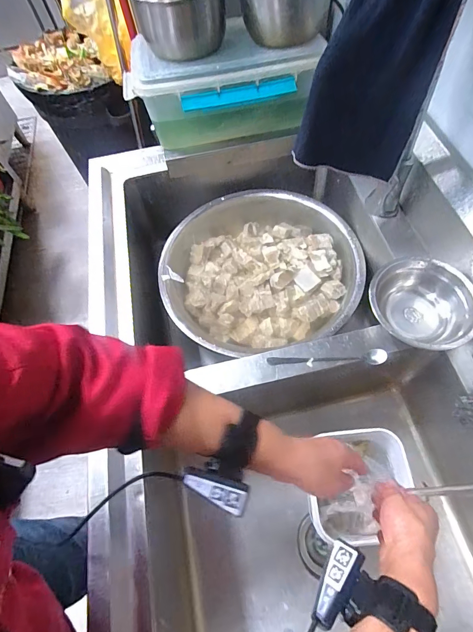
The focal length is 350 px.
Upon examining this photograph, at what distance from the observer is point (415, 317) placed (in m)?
0.613

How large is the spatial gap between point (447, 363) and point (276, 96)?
656mm

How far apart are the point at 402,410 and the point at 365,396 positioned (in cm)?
9.1

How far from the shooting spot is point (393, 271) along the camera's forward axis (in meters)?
0.614

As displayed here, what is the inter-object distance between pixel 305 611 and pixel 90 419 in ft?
1.866

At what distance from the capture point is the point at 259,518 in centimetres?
74.3

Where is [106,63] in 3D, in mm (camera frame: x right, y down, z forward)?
(-381, -750, 1044)

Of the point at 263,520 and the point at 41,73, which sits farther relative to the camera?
the point at 41,73

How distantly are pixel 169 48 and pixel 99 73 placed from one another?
0.519m

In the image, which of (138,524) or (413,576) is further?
(138,524)

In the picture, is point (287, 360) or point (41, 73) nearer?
point (287, 360)

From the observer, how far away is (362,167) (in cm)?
58.4

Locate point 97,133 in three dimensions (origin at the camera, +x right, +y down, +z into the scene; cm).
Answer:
(-46.6, -61.9, 119.9)

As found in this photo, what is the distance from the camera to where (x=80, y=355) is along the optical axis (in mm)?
320

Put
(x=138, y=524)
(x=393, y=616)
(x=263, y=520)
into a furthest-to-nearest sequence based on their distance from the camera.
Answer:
(x=263, y=520), (x=138, y=524), (x=393, y=616)

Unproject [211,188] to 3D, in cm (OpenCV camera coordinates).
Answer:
(-6.4, -34.6, 94.8)

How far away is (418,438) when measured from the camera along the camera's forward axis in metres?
0.740

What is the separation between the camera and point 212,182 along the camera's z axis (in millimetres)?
926

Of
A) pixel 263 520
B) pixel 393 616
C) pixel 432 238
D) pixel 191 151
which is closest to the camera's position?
pixel 393 616

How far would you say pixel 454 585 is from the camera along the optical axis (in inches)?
25.54

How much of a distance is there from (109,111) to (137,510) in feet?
4.017

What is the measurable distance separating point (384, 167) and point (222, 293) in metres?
0.432

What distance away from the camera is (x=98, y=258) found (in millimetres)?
1076
